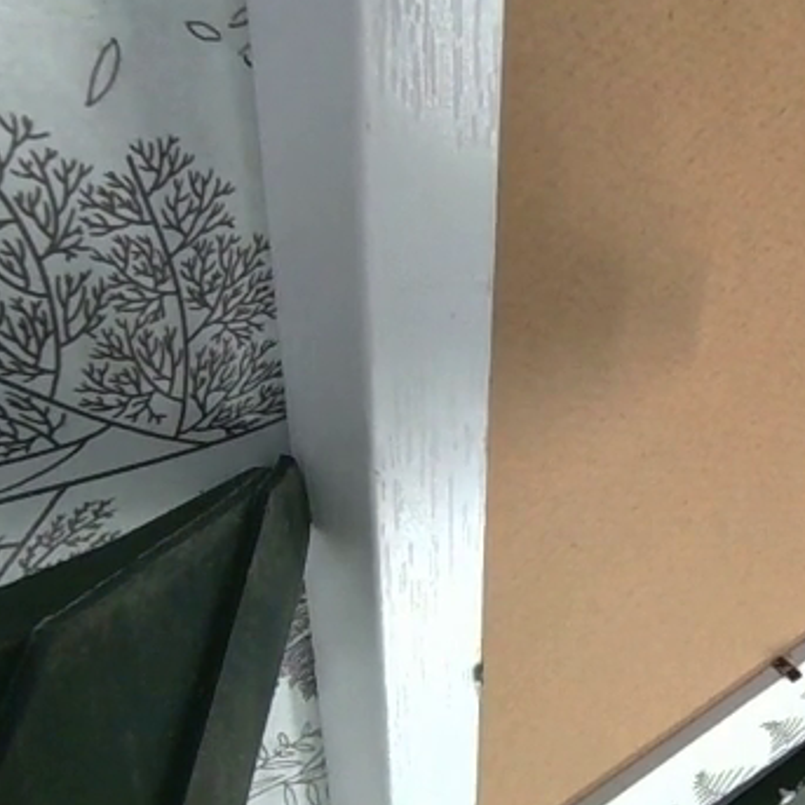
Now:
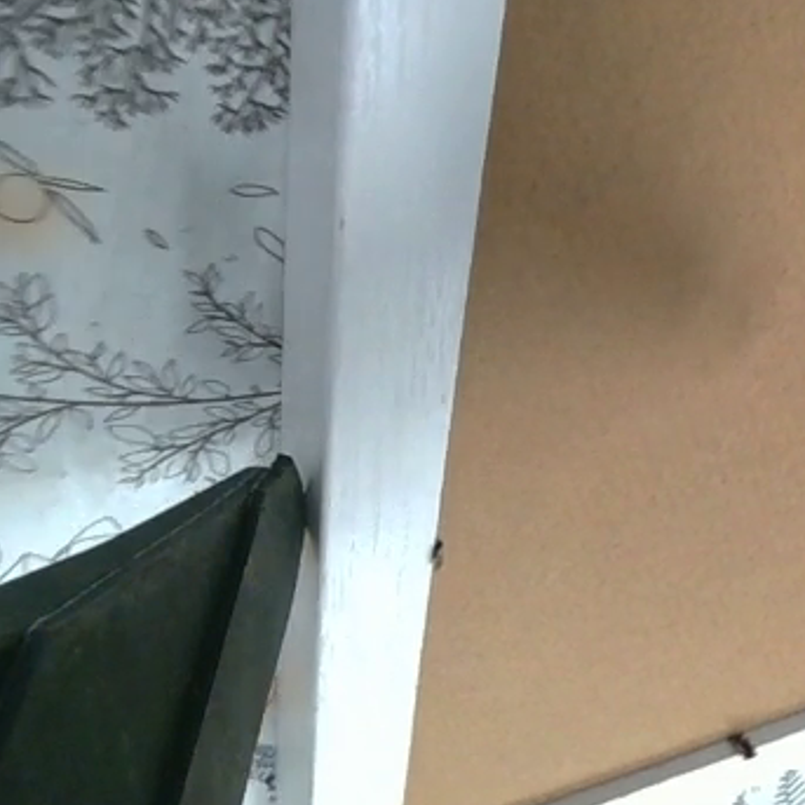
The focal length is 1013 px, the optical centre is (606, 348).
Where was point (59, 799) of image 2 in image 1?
on the gripper
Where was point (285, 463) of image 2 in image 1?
on the gripper
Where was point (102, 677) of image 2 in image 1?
on the gripper
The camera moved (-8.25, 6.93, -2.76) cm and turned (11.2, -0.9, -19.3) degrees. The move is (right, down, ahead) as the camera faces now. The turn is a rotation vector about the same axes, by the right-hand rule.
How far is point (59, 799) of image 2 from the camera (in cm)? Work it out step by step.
Match in image 1: it moves with the camera, so can't triangulate
Depth ≈ 8.2 cm
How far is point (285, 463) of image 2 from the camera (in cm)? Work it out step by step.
Match in image 1: it moves with the camera, so can't triangulate
Depth ≈ 14.3 cm
